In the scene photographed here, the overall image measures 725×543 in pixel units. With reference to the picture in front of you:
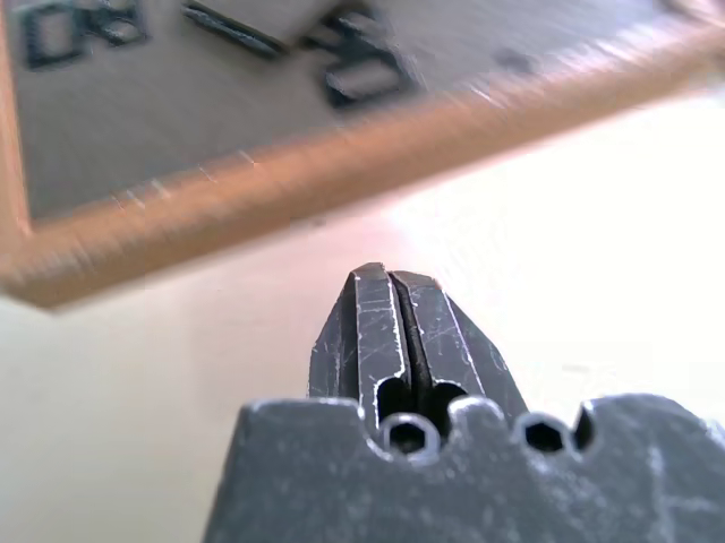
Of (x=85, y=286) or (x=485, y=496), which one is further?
(x=85, y=286)

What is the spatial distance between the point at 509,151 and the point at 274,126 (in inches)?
2.49

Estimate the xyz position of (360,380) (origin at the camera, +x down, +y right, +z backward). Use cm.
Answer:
(1.6, 0.1, -6.5)

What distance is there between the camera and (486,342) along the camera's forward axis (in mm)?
73

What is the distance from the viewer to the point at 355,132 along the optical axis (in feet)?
0.369

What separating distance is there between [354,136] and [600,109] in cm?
7.0

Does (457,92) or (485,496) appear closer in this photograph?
(485,496)

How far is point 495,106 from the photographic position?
11.4cm

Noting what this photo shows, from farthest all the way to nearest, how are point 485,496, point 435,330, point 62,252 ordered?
point 62,252 → point 435,330 → point 485,496

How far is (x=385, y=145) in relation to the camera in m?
0.110

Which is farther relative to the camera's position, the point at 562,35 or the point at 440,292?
the point at 562,35

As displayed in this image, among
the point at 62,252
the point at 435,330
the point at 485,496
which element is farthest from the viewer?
the point at 62,252

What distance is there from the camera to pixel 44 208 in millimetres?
109

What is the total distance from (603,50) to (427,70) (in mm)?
48

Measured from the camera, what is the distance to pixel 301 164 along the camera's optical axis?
0.109m

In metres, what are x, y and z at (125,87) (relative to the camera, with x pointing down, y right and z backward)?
(-0.053, -0.066, -0.127)

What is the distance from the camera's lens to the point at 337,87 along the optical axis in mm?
122

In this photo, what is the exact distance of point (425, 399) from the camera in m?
0.067

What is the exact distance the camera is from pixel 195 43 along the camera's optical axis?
13.3 centimetres

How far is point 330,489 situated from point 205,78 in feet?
0.393

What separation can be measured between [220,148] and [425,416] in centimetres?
8.3

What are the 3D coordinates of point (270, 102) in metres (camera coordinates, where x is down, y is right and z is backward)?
(-0.046, -0.023, -0.121)

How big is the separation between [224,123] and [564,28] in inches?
3.88
